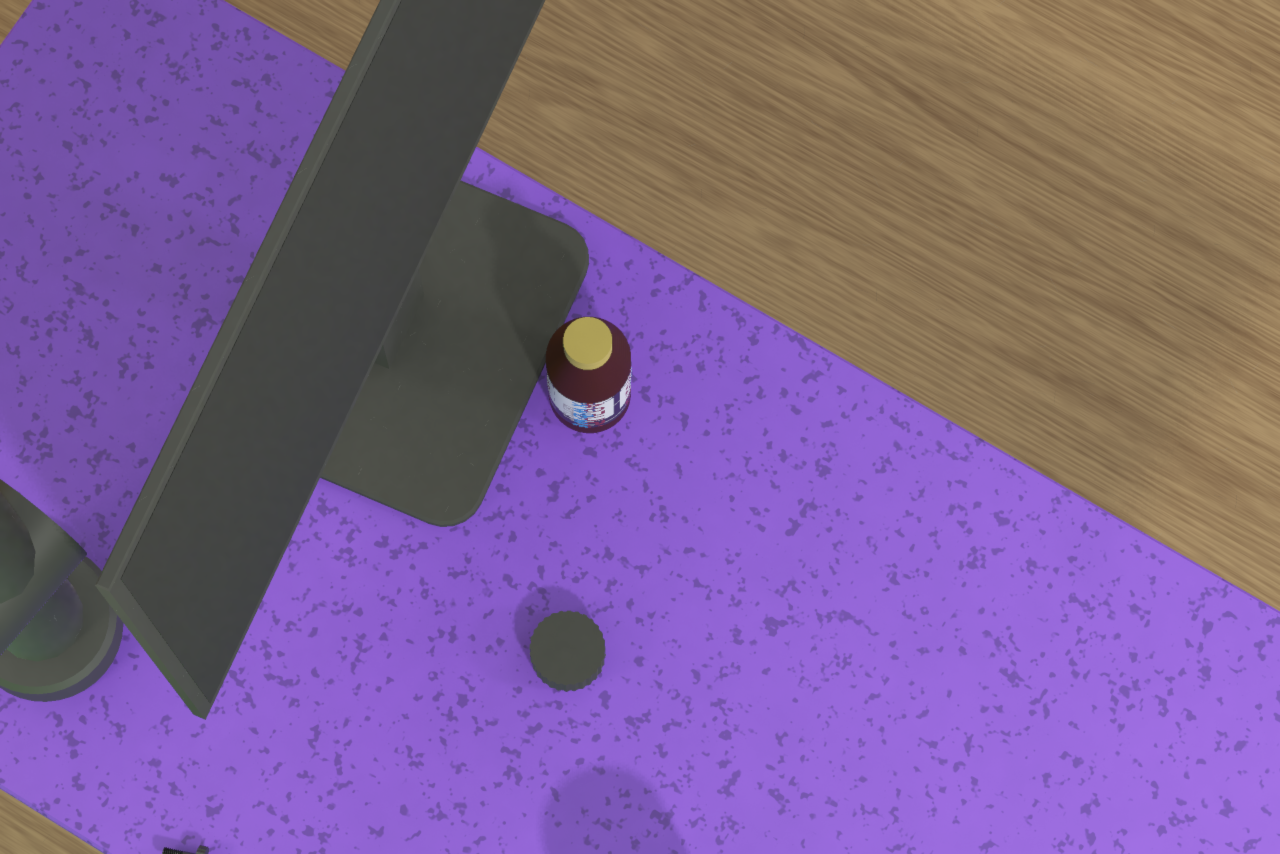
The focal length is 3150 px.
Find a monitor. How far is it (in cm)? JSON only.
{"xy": [333, 330], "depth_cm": 178.3}
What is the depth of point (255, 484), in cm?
174.8
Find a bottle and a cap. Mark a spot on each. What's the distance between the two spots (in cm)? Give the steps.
Bottle: at (589, 374), depth ≈ 195.1 cm
Cap: at (567, 651), depth ≈ 198.6 cm
Gap in the image plane ≈ 17.5 cm
Depth gap = 198.6 − 195.1 = 3.5 cm
Total distance = √(gap in the image plane² + depth gap²) = √(17.5² + 3.5²) = 17.8 cm
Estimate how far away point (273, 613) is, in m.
2.015
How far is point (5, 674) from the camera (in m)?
1.968
